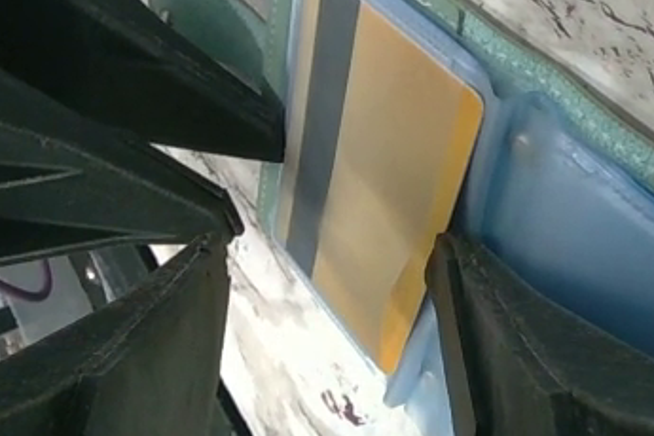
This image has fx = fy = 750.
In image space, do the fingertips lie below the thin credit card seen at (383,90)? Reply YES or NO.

YES

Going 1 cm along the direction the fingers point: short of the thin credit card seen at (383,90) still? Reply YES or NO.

YES

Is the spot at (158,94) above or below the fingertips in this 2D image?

above

